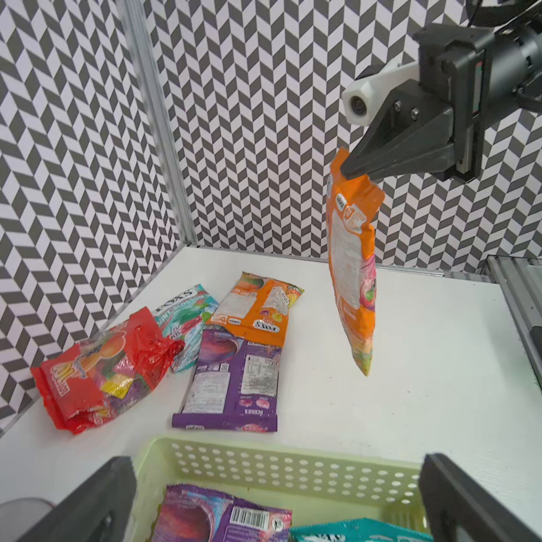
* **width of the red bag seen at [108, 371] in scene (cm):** 11
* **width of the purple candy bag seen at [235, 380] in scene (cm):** 12
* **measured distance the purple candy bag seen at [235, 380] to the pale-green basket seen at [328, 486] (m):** 0.18
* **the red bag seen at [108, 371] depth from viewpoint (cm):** 40
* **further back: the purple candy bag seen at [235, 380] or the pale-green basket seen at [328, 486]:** purple candy bag
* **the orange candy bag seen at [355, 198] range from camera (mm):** 250
